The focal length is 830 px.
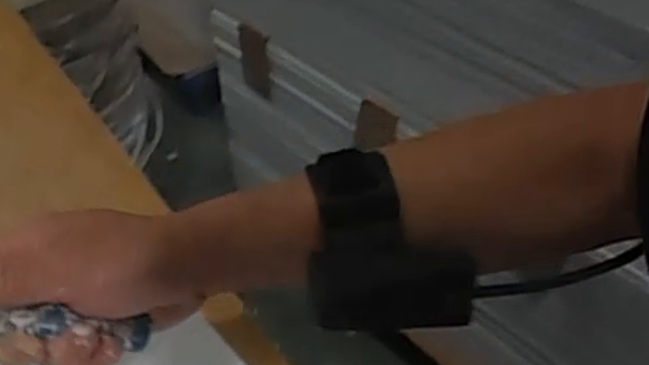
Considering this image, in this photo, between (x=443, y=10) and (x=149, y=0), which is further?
(x=149, y=0)

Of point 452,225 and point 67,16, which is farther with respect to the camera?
point 67,16

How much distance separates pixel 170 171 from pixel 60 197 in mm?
1124

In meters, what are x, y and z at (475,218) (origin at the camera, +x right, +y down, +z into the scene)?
(0.064, 0.016, 0.379)

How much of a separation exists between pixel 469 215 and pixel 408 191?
0.093ft

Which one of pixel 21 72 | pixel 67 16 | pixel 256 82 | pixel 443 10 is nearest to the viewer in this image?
pixel 21 72

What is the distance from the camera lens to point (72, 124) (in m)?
0.609

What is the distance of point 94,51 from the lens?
44.95 inches

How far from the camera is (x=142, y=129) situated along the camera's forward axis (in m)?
1.351

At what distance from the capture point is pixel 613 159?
0.366 metres

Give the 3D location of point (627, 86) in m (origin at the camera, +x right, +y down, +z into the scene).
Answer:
(0.128, -0.041, 0.387)

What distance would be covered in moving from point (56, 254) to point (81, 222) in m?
0.019

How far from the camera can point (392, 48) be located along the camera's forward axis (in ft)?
3.428

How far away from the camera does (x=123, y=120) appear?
1.320m

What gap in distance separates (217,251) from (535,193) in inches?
5.53

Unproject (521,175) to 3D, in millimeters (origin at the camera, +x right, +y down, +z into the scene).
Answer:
(83, -3, 381)

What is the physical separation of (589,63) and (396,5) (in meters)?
0.255

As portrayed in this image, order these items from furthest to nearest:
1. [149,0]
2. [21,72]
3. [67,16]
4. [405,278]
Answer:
[149,0] → [67,16] → [21,72] → [405,278]

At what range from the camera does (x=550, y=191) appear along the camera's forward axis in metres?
0.376

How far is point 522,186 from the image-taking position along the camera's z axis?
379mm

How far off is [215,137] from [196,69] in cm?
19.5

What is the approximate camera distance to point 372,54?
3.500ft
